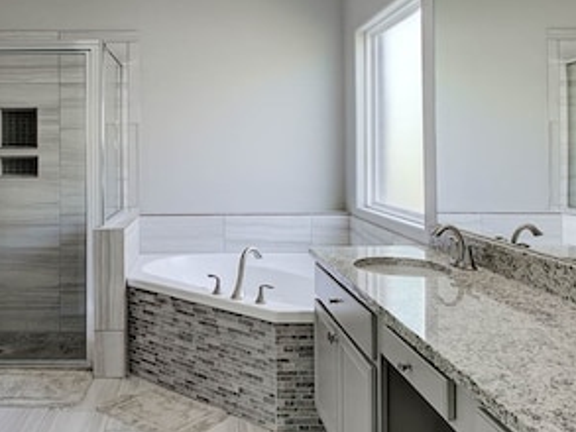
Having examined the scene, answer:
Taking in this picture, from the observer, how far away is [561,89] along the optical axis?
1.88m

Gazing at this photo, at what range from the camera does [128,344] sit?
328cm

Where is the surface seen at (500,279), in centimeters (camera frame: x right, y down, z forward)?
(66, 20, 209)

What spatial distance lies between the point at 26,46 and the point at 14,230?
120cm

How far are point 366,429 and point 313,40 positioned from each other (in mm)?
2973

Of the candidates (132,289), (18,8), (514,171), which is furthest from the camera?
(18,8)

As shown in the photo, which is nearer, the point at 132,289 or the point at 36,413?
the point at 36,413

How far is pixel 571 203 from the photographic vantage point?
6.23 ft

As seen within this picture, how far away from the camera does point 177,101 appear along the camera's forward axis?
405 cm

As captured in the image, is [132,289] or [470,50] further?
[132,289]

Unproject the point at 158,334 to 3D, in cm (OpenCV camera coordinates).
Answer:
(-71, 64, 315)

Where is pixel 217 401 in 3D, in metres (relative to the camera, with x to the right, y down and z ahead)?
(-0.36, 0.90, 2.92)

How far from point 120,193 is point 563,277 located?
2.79m

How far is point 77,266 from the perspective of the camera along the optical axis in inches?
146

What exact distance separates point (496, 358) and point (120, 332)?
2418 millimetres

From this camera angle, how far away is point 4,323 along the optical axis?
370 cm

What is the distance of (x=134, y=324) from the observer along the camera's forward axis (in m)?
3.25

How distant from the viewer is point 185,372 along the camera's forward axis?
3.04 metres

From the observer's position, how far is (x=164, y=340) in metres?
3.13

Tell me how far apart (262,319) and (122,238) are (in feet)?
3.25

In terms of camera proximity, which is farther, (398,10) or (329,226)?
(329,226)

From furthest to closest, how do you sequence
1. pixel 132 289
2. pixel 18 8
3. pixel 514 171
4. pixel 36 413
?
pixel 18 8 > pixel 132 289 > pixel 36 413 > pixel 514 171

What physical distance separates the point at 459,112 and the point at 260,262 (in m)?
1.78
